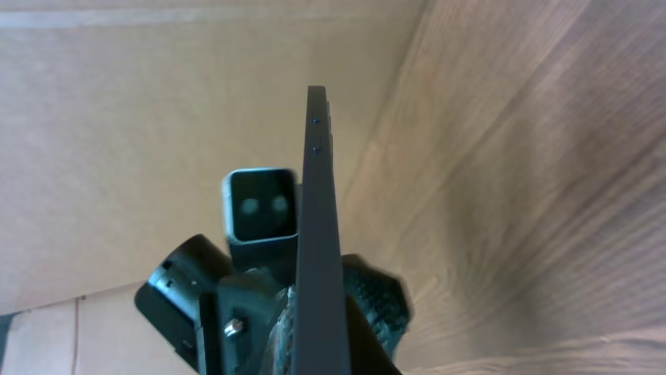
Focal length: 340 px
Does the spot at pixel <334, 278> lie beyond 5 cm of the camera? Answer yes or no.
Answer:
yes
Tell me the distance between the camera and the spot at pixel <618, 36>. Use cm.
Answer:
23.6 cm
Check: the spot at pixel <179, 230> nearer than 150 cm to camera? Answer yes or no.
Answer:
yes
